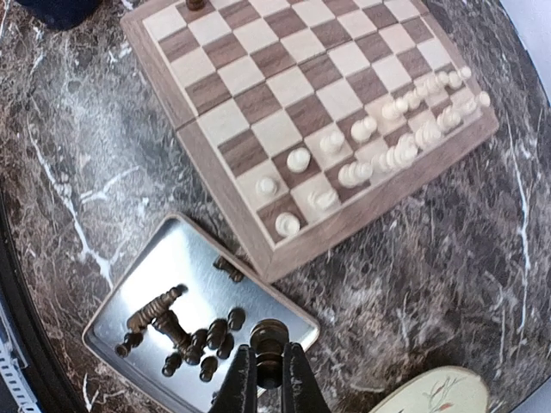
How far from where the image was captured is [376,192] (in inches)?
9.07

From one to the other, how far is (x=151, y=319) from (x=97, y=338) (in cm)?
7.7

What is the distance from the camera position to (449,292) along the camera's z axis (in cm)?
25.8

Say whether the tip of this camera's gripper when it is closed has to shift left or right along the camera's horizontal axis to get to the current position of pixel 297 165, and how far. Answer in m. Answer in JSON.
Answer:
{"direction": "right", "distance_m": 0.022}

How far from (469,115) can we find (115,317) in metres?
0.396

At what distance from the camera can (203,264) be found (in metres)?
0.248

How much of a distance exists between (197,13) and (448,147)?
0.261 metres

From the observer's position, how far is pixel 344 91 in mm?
230

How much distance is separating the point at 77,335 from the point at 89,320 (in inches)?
1.06

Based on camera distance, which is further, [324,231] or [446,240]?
[446,240]

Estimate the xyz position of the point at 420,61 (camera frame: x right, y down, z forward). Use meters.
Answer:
(0.146, -0.139, 0.233)

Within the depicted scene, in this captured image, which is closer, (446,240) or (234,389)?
(234,389)

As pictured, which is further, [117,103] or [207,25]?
[117,103]

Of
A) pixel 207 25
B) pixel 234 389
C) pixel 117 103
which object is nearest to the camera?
pixel 234 389

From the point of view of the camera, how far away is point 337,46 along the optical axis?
230 mm

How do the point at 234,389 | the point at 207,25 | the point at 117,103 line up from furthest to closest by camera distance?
1. the point at 117,103
2. the point at 207,25
3. the point at 234,389

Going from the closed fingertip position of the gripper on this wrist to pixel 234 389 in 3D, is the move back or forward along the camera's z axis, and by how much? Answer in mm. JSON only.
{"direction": "back", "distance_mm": 28}

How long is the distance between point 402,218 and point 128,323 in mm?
270

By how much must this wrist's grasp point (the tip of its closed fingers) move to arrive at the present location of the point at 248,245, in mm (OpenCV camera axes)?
(-15, -22, 132)

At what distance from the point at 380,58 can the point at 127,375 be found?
1.272 ft

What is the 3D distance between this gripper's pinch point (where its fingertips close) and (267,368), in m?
0.018

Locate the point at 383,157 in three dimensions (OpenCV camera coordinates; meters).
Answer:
(0.088, -0.037, 0.211)

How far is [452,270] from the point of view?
0.848 feet

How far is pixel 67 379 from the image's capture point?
240 millimetres

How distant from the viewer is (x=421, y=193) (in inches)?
10.15

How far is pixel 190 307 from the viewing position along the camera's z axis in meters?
0.247

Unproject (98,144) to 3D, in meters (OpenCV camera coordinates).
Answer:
(-0.161, -0.060, 0.246)
